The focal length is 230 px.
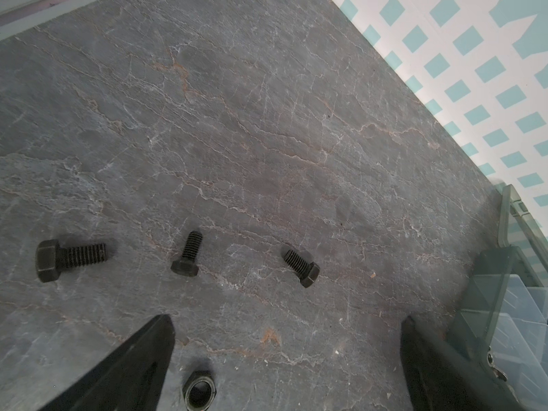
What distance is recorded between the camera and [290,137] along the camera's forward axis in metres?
0.270

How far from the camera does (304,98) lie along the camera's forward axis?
0.294 meters

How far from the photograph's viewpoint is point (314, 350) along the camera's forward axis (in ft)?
0.722

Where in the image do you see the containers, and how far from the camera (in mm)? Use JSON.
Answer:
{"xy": [527, 320], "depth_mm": 304}

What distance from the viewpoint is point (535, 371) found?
26.9cm

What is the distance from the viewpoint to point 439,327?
29.3 centimetres

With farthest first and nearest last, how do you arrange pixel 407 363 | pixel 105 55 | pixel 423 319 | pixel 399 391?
1. pixel 423 319
2. pixel 399 391
3. pixel 105 55
4. pixel 407 363

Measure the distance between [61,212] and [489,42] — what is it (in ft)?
1.890

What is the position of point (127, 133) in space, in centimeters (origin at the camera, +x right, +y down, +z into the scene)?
(-12.5, -5.8, 20.1)

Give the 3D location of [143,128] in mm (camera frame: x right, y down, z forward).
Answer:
(-115, -64, 207)

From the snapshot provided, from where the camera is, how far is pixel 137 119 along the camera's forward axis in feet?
0.680

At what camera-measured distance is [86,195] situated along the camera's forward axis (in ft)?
0.589

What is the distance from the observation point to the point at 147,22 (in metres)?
0.233

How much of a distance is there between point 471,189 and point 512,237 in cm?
12.4

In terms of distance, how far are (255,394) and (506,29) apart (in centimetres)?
55.0

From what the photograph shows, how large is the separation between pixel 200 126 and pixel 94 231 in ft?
0.396

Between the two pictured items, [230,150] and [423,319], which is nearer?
[230,150]

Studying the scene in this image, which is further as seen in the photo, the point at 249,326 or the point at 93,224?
the point at 249,326
